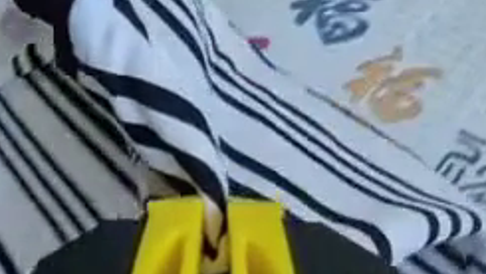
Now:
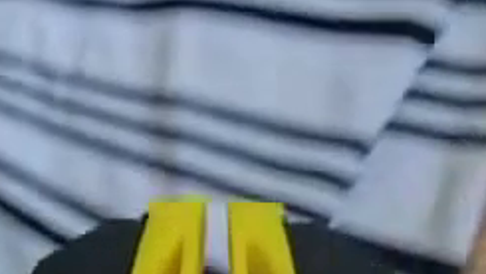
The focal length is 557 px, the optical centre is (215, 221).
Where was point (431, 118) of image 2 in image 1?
out of view
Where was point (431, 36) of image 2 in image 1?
out of view
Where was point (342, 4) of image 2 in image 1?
out of view
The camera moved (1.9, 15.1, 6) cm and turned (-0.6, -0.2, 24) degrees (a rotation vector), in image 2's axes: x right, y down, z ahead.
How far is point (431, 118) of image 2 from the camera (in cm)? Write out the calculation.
In image 1: out of view, so can't triangulate
Depth by eye ≈ 20.4 cm
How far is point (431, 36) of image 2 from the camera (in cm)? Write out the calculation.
In image 1: out of view, so can't triangulate
Depth by eye ≈ 21.3 cm
